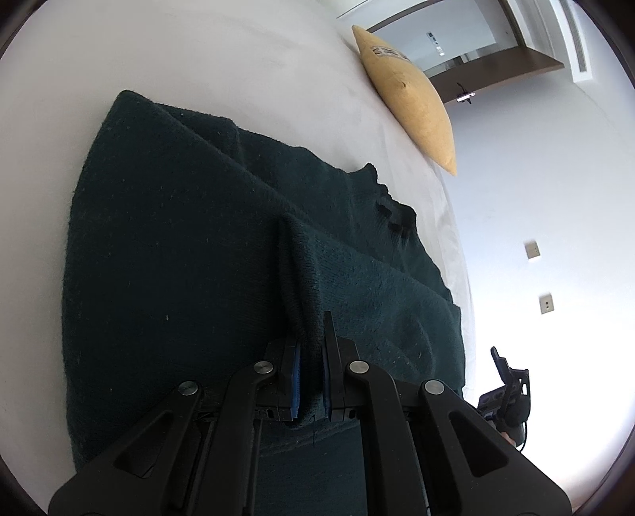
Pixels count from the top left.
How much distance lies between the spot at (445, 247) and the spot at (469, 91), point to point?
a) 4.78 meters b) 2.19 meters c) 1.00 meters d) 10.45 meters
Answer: b
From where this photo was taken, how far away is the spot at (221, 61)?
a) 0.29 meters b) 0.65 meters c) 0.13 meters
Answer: c
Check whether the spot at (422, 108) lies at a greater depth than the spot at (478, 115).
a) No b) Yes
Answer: a
